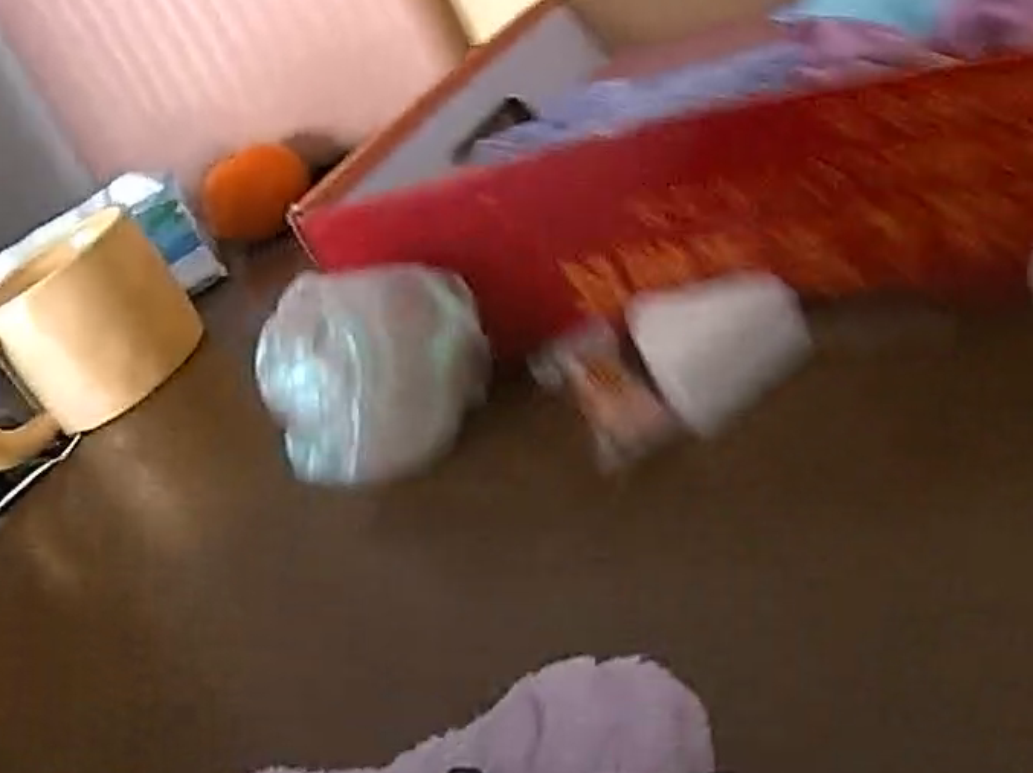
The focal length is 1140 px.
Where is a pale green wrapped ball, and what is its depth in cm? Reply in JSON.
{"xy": [368, 380], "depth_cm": 30.4}
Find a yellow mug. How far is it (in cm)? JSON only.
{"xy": [83, 334], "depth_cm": 47.9}
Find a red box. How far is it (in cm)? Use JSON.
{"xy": [893, 165], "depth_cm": 26.3}
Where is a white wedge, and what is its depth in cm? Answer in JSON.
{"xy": [719, 346], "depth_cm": 29.1}
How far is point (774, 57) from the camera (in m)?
0.381
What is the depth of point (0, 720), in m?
0.336
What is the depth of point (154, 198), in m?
0.576
